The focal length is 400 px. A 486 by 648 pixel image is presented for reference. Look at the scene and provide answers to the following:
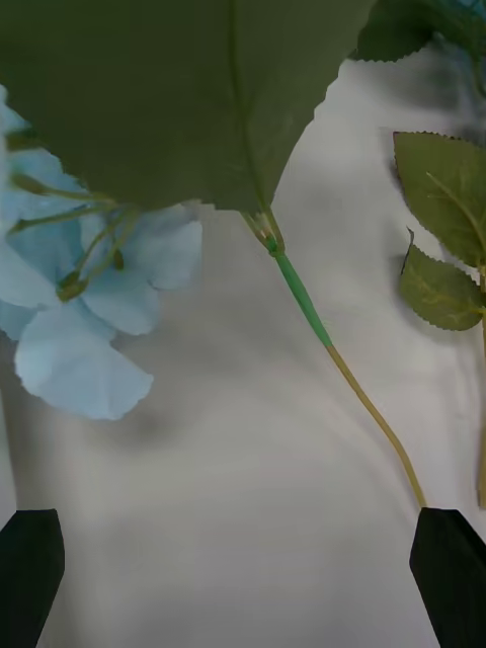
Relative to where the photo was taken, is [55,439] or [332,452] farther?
[332,452]

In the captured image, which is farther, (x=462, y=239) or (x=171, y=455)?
(x=462, y=239)

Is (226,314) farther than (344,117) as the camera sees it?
No

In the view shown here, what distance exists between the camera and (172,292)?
16.8 cm

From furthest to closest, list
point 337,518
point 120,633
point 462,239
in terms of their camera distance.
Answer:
point 462,239 > point 337,518 > point 120,633

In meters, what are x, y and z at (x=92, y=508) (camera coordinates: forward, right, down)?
(0.149, -0.056, 0.070)

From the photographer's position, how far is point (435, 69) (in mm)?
226

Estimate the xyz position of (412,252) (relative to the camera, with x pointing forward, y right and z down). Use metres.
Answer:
(0.197, 0.085, -0.036)

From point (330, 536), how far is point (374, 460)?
0.126ft

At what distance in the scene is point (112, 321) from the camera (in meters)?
0.16

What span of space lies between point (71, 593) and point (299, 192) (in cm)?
19.1

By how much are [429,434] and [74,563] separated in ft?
0.54

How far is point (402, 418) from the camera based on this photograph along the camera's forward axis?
7.41 inches

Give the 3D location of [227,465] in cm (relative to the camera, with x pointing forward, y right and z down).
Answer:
(16.4, -0.6, 5.8)

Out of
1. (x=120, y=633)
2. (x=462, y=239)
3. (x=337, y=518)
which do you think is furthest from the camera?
(x=462, y=239)

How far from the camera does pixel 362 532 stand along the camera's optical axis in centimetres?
17.5

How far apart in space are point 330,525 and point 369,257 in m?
0.13

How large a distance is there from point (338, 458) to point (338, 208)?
0.12 m

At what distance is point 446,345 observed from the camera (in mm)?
201

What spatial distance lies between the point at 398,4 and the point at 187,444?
24.6 cm

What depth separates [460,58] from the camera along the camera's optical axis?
0.23 metres

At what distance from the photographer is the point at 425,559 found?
0.10 m

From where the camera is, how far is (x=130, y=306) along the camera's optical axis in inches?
6.39
